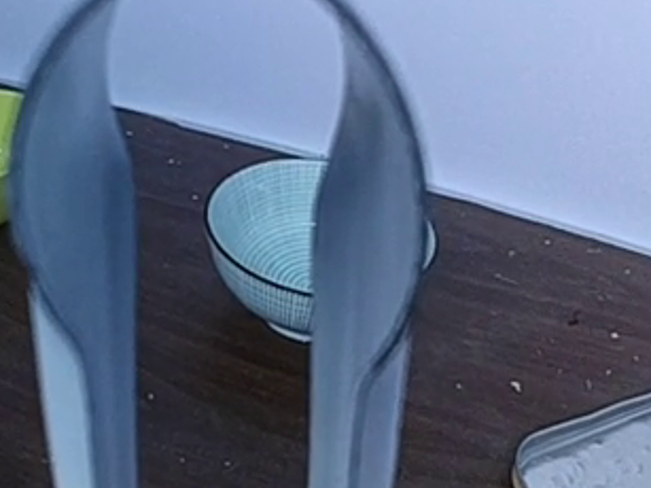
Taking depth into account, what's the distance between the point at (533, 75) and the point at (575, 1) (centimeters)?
approximately 5.9 cm
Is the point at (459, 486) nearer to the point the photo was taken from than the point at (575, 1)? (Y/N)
Y
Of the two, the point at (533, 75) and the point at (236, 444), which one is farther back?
the point at (533, 75)
